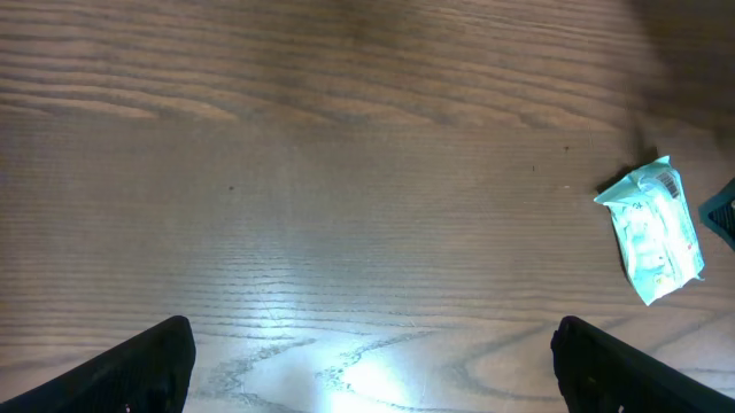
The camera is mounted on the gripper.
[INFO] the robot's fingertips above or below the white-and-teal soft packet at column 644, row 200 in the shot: Below
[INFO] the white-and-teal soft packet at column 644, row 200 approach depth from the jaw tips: 22.9 cm
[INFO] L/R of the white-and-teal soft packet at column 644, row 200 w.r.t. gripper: Right
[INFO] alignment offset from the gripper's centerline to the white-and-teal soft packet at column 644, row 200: Right 24.5 cm, down 6.7 cm
